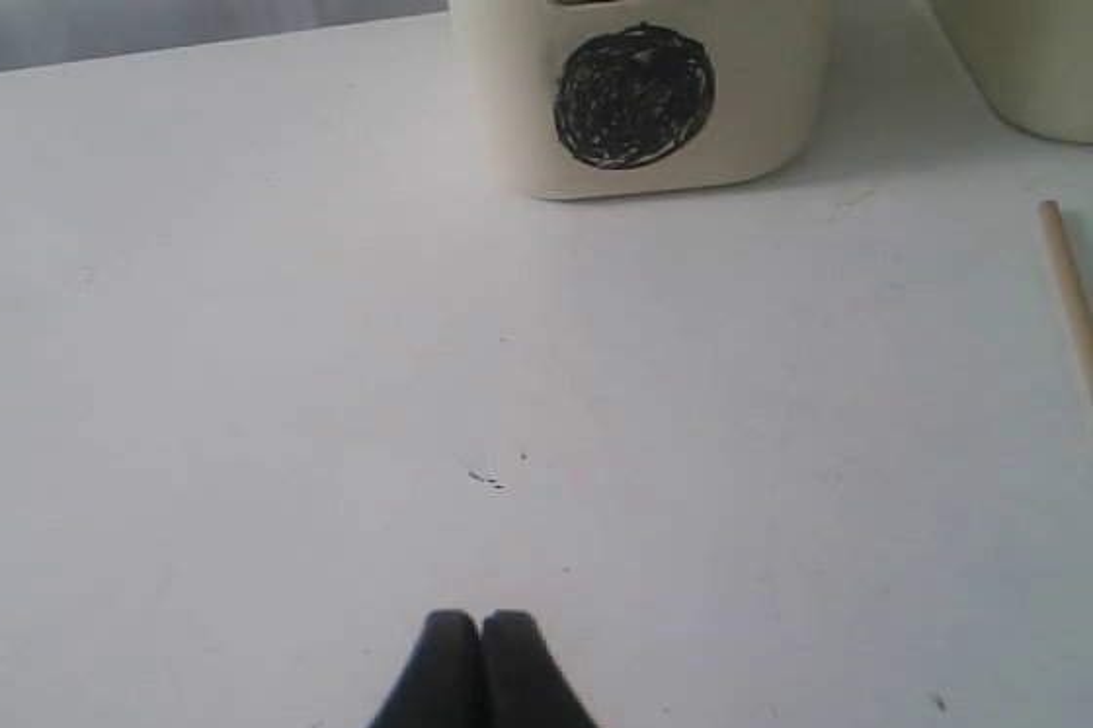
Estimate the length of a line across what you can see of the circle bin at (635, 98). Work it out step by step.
Physical size ≈ 14.4 cm
Edge pixels: (473, 99), (818, 99)
Size in the image = 818 - 473 = 345 px
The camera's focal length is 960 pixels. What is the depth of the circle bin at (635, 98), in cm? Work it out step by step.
Distance = focal length × physical size / size in the image = 960 × 14.4 / 345 = 40.1 cm
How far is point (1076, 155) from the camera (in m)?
0.41
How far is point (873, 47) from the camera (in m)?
0.52
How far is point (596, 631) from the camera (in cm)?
27.0
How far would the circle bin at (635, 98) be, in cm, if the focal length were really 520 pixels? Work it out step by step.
Distance = focal length × physical size / size in the image = 520 × 14.4 / 345 = 21.7 cm
